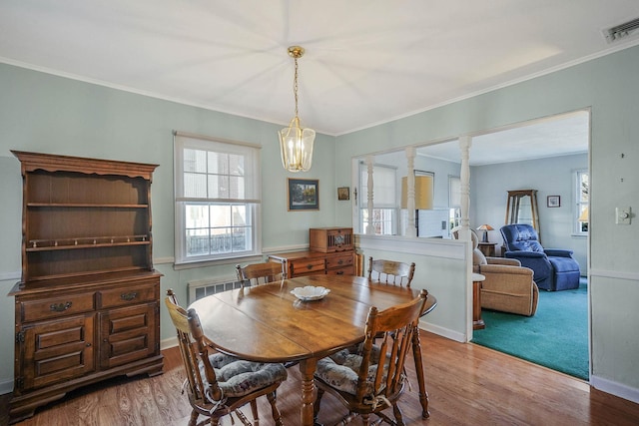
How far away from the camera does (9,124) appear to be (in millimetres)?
2453

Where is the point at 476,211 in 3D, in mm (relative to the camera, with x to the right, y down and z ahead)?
(4049, -51, 7973)

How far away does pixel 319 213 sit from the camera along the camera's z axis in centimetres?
457

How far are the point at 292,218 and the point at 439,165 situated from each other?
4.23m

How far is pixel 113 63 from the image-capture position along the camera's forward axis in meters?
2.48

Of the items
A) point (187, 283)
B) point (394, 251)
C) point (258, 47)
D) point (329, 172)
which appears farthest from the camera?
point (329, 172)

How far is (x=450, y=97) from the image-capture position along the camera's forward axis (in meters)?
3.25

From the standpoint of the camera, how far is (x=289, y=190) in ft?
13.8

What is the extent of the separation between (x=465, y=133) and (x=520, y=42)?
108 centimetres

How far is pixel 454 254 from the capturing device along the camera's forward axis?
334cm

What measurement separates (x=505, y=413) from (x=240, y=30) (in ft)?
10.3

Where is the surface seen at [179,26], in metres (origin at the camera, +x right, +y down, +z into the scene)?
(-0.90, -1.20, 1.99)

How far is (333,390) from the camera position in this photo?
1.67 metres

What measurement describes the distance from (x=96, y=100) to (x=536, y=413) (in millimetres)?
4299

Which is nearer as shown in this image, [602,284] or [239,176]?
[602,284]

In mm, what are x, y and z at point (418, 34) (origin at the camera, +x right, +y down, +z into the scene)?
(671, -1206, 2090)

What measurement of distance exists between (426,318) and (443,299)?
0.35 meters

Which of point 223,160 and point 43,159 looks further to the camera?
point 223,160

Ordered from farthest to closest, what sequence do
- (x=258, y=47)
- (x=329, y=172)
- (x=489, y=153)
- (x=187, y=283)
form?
1. (x=489, y=153)
2. (x=329, y=172)
3. (x=187, y=283)
4. (x=258, y=47)

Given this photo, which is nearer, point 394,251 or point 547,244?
point 394,251

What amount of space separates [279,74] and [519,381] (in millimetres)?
3250

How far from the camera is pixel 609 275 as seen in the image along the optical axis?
2.35 meters

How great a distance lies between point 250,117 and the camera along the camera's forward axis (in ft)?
12.5
